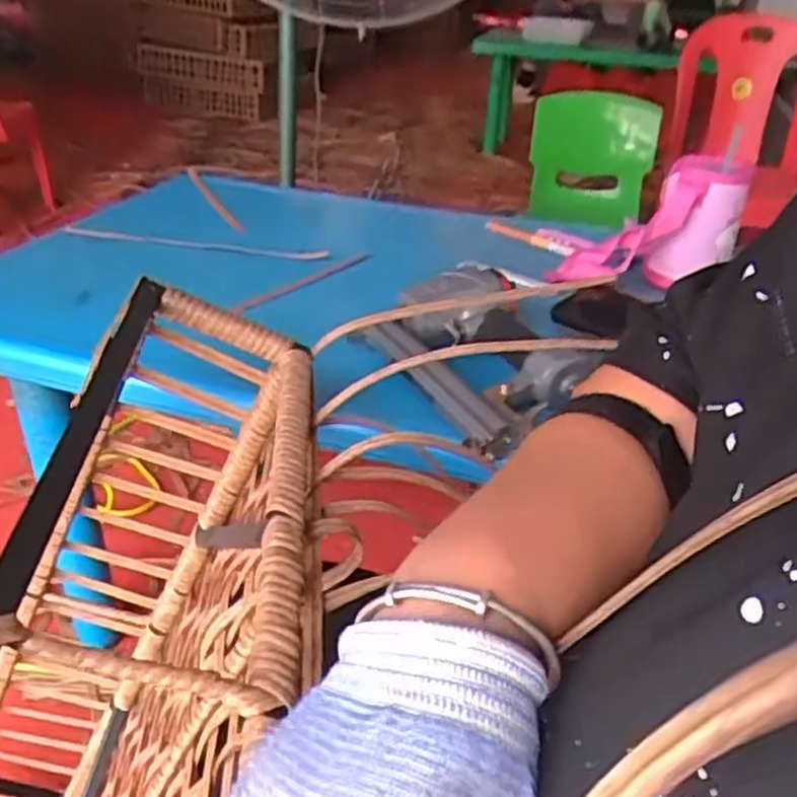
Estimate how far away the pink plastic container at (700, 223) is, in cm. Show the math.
Edge pixels: (700, 155), (667, 288)
True size ≈ 15.6 cm
Size in the image = √((700 − 667)² + (288 − 155)²) = 137 px
Focal length ≈ 780 px
Depth = focal length × true size / size in the image = 780 × 15.6 / 137 = 88.8 cm
